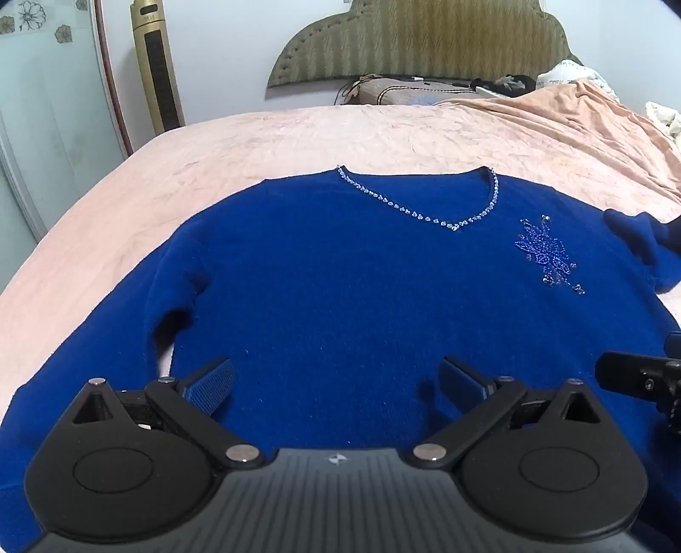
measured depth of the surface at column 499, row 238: 26.6 cm
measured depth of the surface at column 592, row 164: 42.1 cm
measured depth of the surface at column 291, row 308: 21.7 cm
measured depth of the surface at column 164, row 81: 90.2 cm
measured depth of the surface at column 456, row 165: 39.4 cm
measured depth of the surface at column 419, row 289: 22.4 cm
